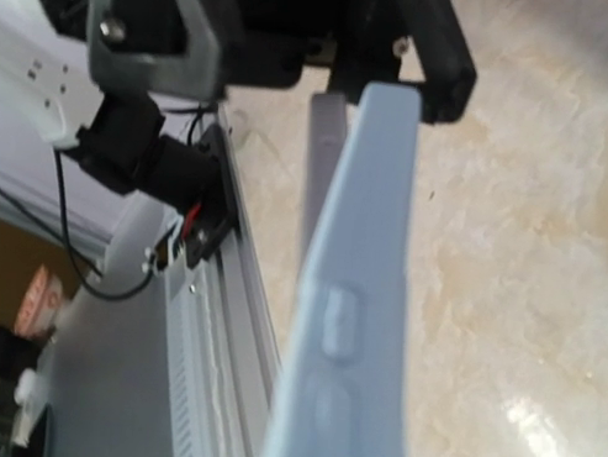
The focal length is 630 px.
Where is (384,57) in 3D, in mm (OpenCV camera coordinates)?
(26, -55, 199)

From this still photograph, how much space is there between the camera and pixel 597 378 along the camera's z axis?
0.211 m

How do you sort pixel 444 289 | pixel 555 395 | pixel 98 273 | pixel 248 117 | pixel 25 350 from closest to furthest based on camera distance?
pixel 555 395, pixel 444 289, pixel 248 117, pixel 98 273, pixel 25 350

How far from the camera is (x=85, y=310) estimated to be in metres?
0.859

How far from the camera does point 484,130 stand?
0.323 meters

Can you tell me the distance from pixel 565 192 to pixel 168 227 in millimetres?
500

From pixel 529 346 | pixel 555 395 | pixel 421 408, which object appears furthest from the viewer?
pixel 421 408

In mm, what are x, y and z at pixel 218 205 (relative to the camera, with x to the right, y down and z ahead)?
(-76, -20, 561)

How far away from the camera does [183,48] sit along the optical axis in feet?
0.593

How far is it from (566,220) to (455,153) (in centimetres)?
9.4

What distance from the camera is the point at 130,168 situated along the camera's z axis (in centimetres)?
56.1

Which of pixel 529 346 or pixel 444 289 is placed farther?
pixel 444 289

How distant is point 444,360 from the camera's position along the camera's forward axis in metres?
0.279

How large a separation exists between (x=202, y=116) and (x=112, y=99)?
24.5cm

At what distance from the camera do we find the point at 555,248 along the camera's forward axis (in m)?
0.252

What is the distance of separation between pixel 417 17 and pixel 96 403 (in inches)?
24.00

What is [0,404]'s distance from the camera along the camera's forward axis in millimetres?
3488

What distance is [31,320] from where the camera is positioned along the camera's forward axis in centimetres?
90.6

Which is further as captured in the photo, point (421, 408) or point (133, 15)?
point (421, 408)

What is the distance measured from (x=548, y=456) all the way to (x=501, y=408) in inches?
1.22

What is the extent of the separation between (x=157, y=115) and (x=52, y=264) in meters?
0.472

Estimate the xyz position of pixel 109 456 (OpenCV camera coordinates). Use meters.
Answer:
(-0.183, 0.213, 0.561)

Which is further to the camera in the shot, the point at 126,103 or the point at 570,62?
the point at 126,103
